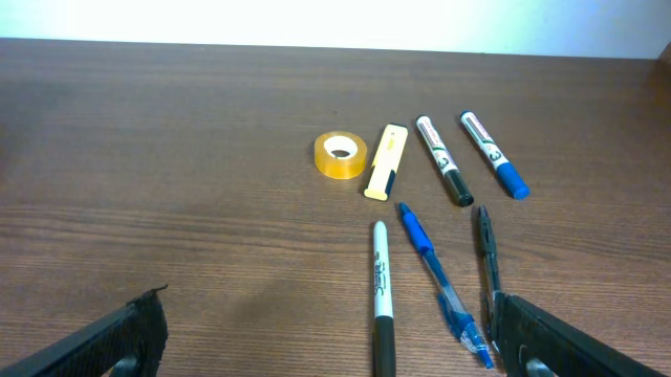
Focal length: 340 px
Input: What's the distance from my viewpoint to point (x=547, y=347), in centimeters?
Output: 7.3 centimeters
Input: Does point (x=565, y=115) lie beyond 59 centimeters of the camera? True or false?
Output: False
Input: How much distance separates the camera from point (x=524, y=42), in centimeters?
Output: 56.4 centimeters
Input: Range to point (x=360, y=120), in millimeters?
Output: 414 millimeters
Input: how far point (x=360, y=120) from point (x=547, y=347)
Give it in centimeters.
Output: 36.1 centimeters
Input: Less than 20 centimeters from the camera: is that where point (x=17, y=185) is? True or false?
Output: False
